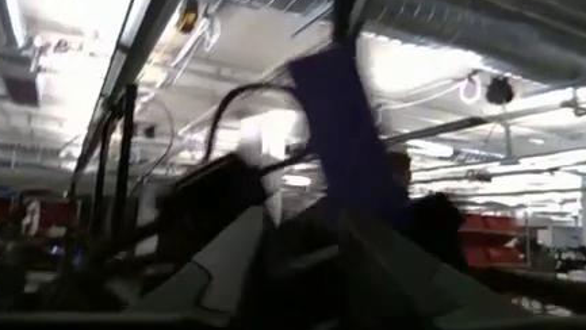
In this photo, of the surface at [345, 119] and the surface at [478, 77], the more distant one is the surface at [478, 77].
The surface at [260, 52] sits 3.89 m from the camera.
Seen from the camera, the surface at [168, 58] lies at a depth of 3.98 m.
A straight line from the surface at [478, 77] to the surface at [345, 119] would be 4.05 m long.
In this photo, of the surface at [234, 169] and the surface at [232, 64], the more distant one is the surface at [232, 64].
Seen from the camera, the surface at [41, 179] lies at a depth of 4.77 m.
